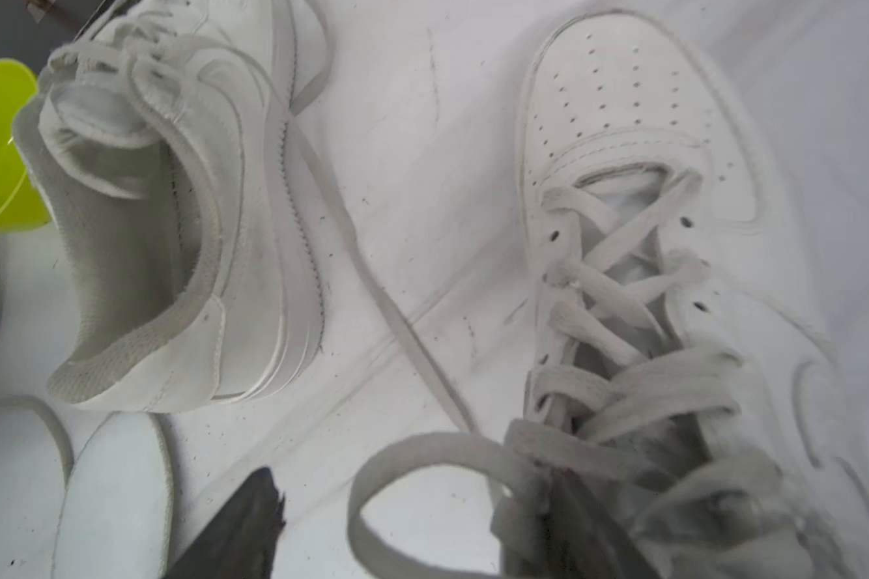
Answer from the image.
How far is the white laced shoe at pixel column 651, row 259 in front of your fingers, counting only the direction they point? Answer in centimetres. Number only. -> 5.1
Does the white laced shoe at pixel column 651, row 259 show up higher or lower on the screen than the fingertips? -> higher
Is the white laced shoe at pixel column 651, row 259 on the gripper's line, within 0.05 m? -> no
